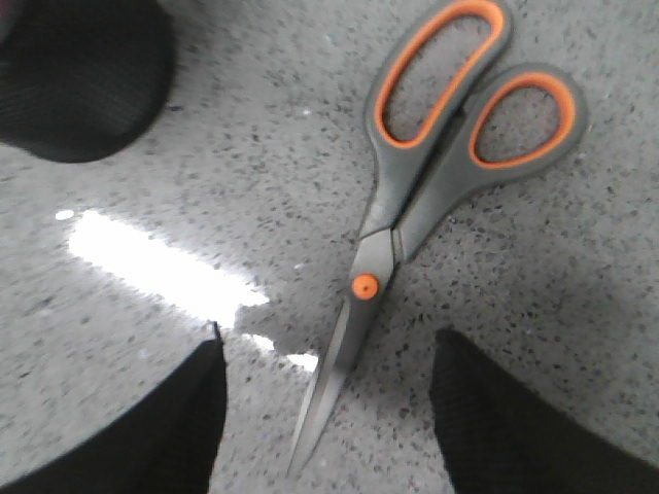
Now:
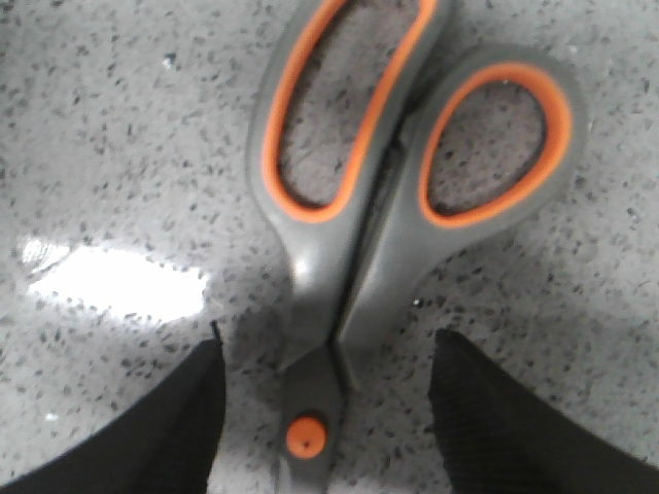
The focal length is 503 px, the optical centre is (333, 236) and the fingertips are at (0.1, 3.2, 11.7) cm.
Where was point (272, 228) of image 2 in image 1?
[371, 148]
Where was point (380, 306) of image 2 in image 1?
[430, 210]
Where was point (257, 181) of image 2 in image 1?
[368, 117]
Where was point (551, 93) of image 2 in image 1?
[565, 97]
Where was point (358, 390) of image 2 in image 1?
[403, 269]
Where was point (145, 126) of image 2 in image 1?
[306, 74]
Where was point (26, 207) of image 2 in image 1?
[223, 109]
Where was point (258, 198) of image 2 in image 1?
[367, 126]
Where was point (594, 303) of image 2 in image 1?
[574, 245]
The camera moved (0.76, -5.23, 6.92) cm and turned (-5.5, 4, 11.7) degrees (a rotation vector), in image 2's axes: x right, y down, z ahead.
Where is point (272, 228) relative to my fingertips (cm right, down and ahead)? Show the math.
Match in image 1: (371, 148)
Lens distortion: small
Corrected for the turn = (371, 148) rotated by (5.5, -4, -11.7) degrees = (312, 95)
Shift in y = 95 - 228 = -133 px
Pixels from centre = 95 - 236 = -141 px
Depth = (focal length · move down - pixels from centre · move ahead) / shift = (503 · (-5.23) - (-141) · 6.92) / (-133) = (-2630.69 - (-975.72)) / (-133) = -1654.97 / (-133) = 12.4 cm
Right of the camera = (x - centre x) · depth / focal length = (272 - 333) · 12.4 / 503 = -1.5 cm
Down from the camera = (y - centre y) · depth / focal length = (228 - 236) · 12.4 / 503 = -0.2 cm
From the fingertips = (right, down, depth) - fingertips = (-1.5, -0.2, 12.4) - (0.1, 3.2, 11.7) = (-1.6, -3.4, 0.7) cm
Between the fingers? no
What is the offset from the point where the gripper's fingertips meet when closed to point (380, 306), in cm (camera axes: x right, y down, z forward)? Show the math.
Match in image 1: (430, 210)
Lens distortion: small
Corrected for the turn = (430, 210) rotated by (5.5, -4, -11.7) degrees = (383, 146)
Shift in y = 146 - 306 = -160 px
Pixels from centre = 146 - 236 = -90 px
Depth = (focal length · move down - pixels from centre · move ahead) / shift = (503 · (-5.23) - (-90) · 6.92) / (-160) = (-2630.69 - (-622.8)) / (-160) = -2007.89 / (-160) = 12.5 cm
Right of the camera = (x - centre x) · depth / focal length = (380 - 333) · 12.5 / 503 = 1.2 cm
Down from the camera = (y - centre y) · depth / focal length = (306 - 236) · 12.5 / 503 = 1.7 cm
From the fingertips = (right, down, depth) - fingertips = (1.2, 1.7, 12.5) - (0.1, 3.2, 11.7) = (1.1, -1.5, 0.8) cm
Between the fingers? maybe
